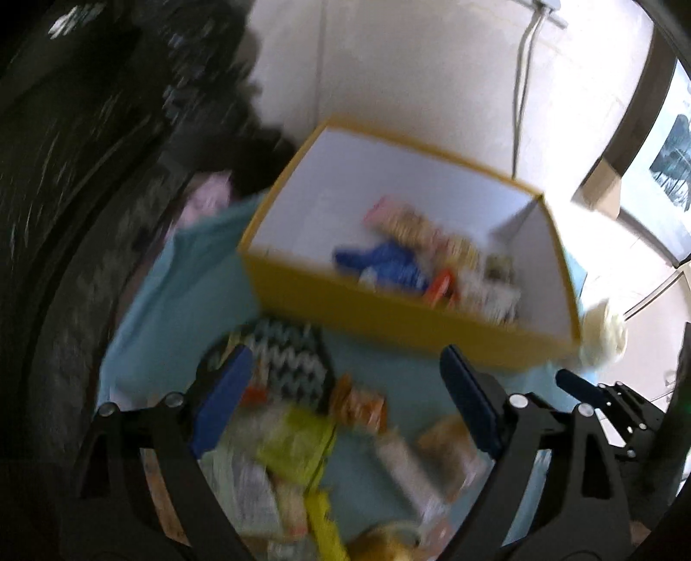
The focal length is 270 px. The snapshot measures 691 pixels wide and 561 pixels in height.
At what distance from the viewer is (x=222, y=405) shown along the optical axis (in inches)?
2.98

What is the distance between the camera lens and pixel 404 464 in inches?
7.63

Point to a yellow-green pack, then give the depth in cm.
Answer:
[298, 440], 19.1 cm

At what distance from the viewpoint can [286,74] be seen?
27.8 cm

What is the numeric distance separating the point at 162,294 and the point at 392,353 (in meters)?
0.28

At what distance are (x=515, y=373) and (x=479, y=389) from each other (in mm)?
275

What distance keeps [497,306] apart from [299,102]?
1.233 feet

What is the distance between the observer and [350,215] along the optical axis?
0.37 meters

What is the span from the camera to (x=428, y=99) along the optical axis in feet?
0.93

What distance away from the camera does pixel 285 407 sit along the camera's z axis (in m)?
0.22

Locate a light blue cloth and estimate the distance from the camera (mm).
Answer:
[173, 302], 268 mm

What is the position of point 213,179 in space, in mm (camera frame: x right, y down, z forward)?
(-216, -158, 375)

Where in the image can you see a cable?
(523, 86)

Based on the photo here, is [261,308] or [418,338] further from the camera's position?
[261,308]

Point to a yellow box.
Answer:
(389,319)

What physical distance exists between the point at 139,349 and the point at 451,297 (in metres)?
0.37

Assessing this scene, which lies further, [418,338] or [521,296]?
[521,296]

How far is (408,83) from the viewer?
0.888 feet

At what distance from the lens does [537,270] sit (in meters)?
0.28

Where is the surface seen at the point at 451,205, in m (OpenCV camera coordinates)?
(0.157, -0.104, 0.362)

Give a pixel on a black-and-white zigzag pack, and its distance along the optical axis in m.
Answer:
(294, 358), 0.258 m

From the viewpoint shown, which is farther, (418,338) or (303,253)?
(303,253)
